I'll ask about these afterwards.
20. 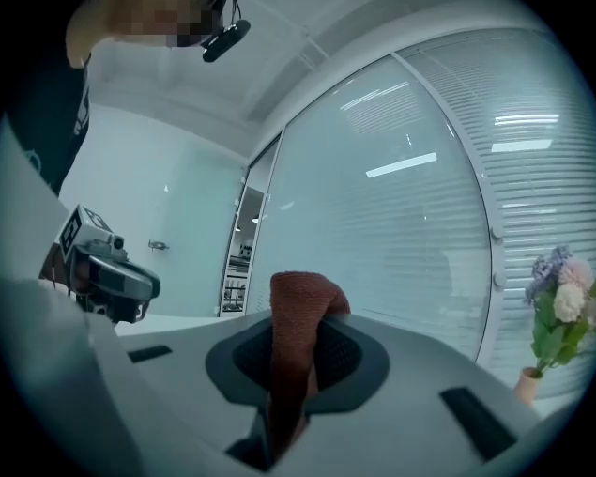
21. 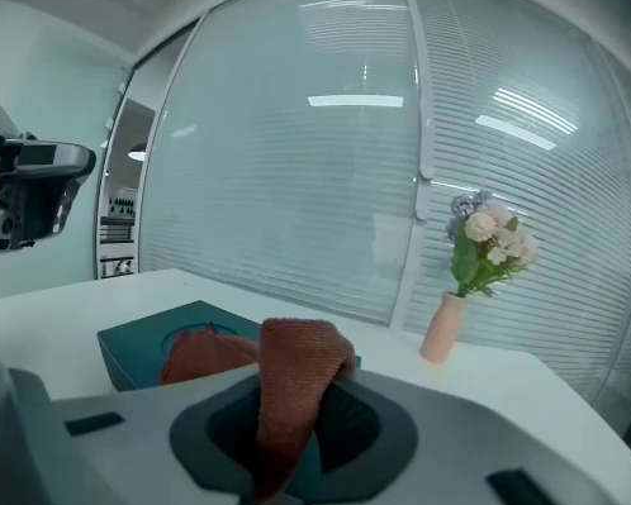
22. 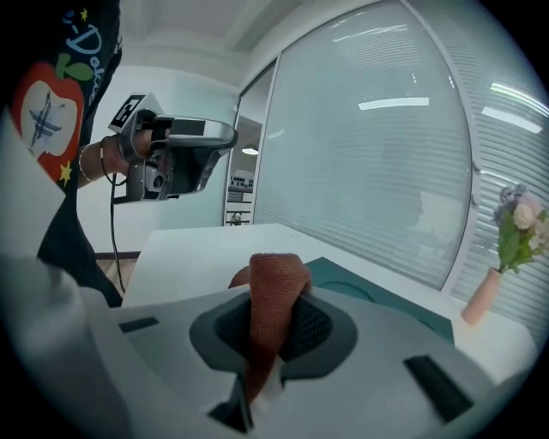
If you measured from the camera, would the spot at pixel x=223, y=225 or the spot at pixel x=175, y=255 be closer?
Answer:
The spot at pixel x=175, y=255.
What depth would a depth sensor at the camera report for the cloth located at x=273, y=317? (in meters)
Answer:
0.066 m.
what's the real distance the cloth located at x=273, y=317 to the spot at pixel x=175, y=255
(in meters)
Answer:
0.338 m.
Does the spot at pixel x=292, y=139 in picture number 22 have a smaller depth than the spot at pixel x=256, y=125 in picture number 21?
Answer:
No.
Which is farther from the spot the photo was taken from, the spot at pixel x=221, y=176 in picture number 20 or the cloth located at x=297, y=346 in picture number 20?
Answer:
The spot at pixel x=221, y=176 in picture number 20.
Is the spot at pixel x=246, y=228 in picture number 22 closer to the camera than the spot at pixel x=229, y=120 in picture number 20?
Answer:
Yes.
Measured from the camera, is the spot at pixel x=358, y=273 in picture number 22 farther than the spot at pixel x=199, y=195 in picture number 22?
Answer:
No.
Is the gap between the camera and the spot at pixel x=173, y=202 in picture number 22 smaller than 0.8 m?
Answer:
No.
